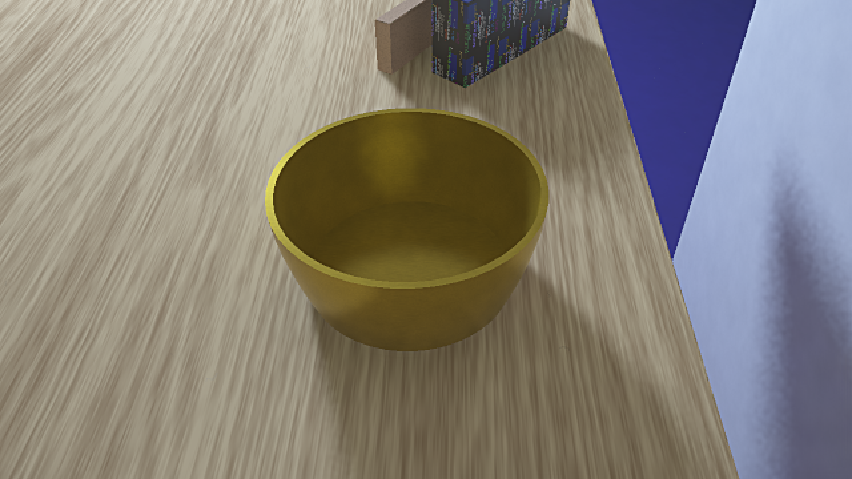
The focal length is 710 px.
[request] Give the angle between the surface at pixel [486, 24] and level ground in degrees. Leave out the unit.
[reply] 90
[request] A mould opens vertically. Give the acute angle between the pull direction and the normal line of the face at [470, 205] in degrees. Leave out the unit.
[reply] 72
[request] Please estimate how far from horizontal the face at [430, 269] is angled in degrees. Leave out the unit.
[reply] 0
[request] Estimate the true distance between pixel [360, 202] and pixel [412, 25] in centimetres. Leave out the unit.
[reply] 24.0
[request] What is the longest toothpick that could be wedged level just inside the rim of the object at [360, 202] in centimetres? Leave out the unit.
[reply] 16.7
